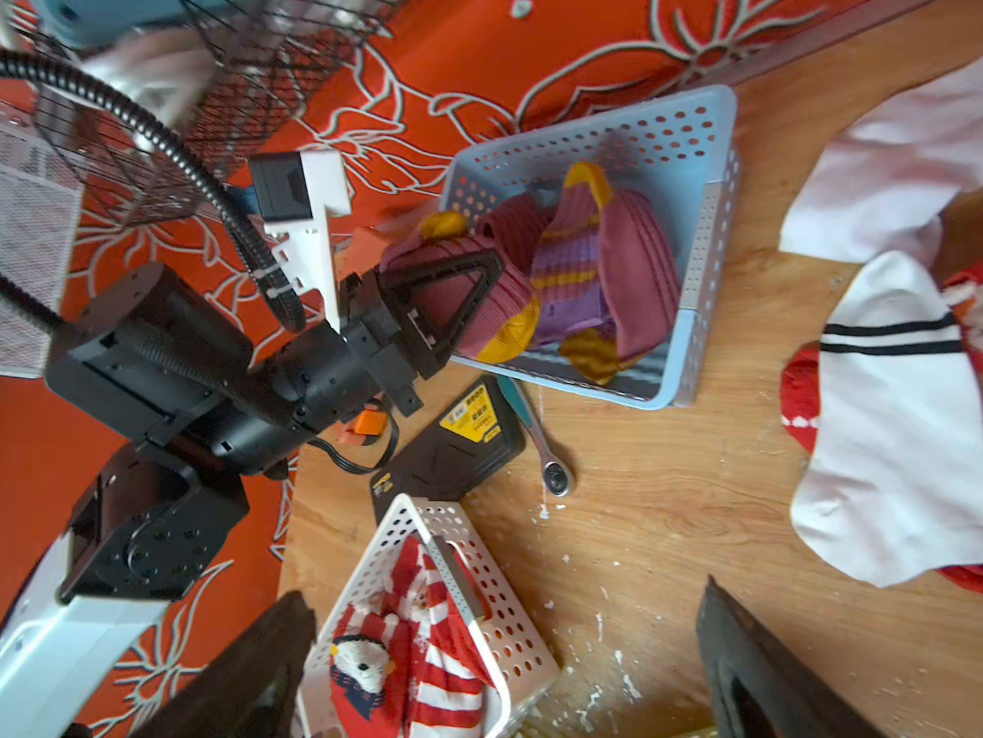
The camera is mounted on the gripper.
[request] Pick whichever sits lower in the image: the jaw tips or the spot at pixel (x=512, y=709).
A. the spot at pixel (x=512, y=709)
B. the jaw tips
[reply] A
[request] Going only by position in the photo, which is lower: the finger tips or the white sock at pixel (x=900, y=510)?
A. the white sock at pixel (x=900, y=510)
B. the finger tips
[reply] B
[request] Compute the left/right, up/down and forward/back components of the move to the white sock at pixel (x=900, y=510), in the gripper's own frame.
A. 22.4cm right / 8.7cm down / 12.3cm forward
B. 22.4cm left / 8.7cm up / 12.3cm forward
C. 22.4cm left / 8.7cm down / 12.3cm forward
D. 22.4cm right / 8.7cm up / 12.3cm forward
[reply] A
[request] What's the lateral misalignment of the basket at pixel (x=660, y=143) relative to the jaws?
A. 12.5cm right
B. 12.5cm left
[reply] A
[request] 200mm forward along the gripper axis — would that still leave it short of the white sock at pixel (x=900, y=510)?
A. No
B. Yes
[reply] A
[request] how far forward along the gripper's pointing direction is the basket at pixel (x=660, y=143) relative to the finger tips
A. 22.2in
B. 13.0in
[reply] B
